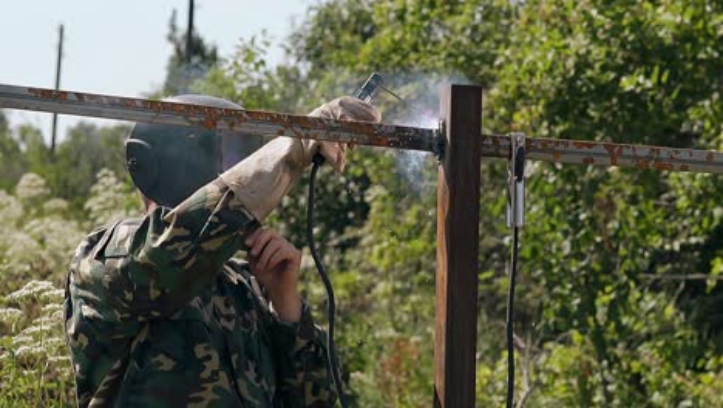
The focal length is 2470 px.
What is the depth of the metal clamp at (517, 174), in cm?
526.2
